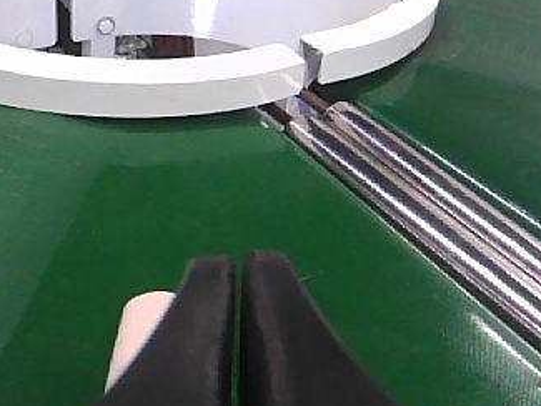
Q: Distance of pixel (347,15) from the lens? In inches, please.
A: 40.9 inches.
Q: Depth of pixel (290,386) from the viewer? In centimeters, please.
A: 8.4 centimeters.
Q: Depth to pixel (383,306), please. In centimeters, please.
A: 51.6 centimeters.
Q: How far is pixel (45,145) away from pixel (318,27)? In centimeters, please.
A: 57.2 centimeters.
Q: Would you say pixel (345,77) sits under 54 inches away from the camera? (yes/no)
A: Yes.
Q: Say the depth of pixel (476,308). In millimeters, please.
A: 525 millimeters.
